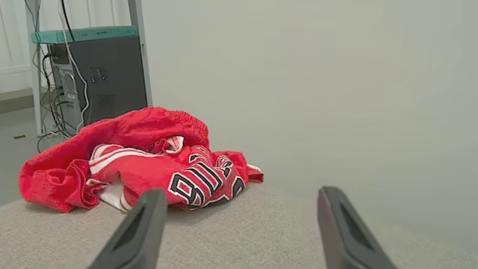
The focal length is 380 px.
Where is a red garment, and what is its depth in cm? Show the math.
Position in the image: (146, 145)
Edge pixels: (27, 162), (241, 154)
Size in the image = √((241 - 27)² + (162 - 154)²) = 214 px
Actual size ≈ 27.3 cm
Distance = focal length · actual size / size in the image = 380 · 27.3 / 214 = 48.5 cm
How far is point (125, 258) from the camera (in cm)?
8.0
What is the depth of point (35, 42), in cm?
169.6
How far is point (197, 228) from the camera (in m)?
0.395
